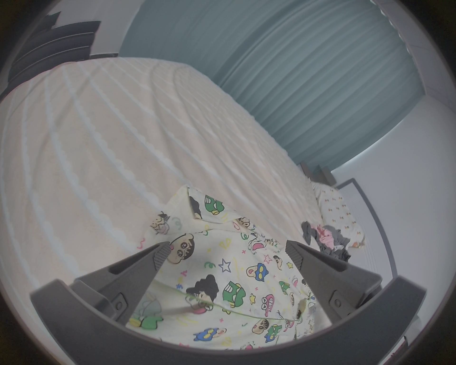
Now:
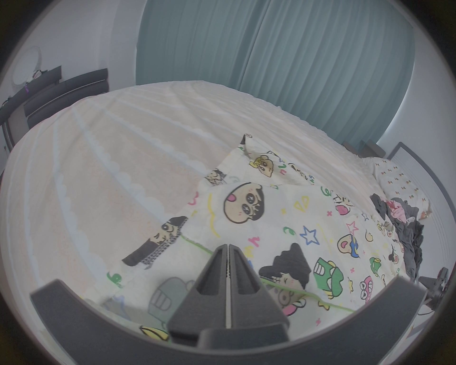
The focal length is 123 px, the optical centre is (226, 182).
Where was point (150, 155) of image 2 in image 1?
[113, 183]
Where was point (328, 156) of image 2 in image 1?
[275, 185]
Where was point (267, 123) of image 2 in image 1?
[230, 143]
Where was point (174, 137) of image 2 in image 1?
[136, 160]
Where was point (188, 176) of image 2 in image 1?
[144, 210]
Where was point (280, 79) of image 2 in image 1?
[265, 90]
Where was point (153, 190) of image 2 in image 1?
[118, 221]
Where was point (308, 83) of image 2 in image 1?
[290, 102]
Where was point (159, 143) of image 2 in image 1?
[122, 168]
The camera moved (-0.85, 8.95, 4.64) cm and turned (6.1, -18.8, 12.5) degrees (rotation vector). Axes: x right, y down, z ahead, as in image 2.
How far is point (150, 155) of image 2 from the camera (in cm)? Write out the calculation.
In image 1: (113, 183)
Lens distortion: too large to triangulate
Estimated depth ≈ 15.1 cm
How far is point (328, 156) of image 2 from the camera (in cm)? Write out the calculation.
In image 1: (275, 185)
Lens distortion: too large to triangulate
Estimated depth ≈ 34.5 cm
